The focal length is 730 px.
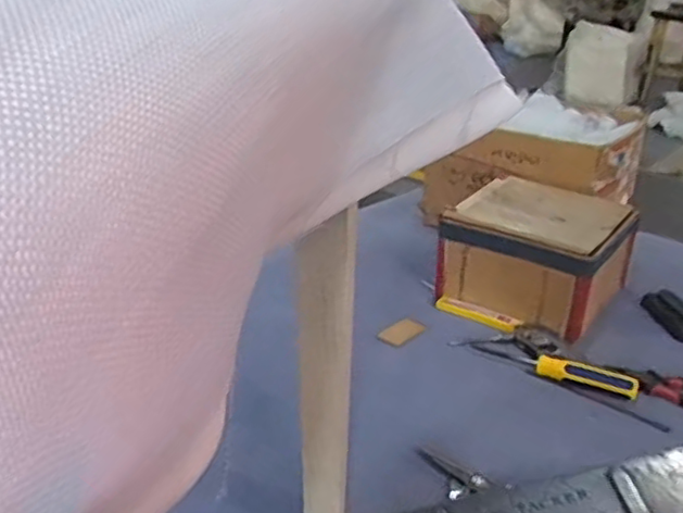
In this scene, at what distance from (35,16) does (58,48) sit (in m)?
0.021

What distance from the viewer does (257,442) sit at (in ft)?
2.566

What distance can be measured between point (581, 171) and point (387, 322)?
15.23 inches

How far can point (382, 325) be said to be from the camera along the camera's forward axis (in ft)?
3.086

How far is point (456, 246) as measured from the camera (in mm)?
1011

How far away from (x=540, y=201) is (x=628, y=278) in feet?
0.556

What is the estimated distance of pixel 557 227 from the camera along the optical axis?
97.3cm

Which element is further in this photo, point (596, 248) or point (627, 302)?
point (627, 302)

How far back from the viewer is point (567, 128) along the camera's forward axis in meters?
1.207

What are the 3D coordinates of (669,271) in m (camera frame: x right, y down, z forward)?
(0.479, 0.021, 1.066)

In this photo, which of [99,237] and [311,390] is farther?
[311,390]

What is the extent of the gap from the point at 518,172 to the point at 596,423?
444 mm

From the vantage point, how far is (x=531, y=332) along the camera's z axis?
0.941 m

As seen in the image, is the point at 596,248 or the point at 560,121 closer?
the point at 596,248

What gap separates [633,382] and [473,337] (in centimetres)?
20.1

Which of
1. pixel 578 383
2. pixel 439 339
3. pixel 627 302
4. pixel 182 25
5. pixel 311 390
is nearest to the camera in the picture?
pixel 182 25

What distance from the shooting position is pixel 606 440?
0.803 m

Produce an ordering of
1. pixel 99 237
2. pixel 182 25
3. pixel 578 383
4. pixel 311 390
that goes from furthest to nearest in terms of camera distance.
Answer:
pixel 578 383, pixel 311 390, pixel 99 237, pixel 182 25

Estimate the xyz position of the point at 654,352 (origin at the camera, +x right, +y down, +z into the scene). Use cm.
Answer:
(41.1, 12.6, 95.8)

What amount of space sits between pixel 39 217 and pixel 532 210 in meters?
0.723

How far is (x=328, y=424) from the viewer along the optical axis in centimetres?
59.0

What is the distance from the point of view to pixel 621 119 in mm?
1198

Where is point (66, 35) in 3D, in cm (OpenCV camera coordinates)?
(-17.0, -13.7, 45.3)
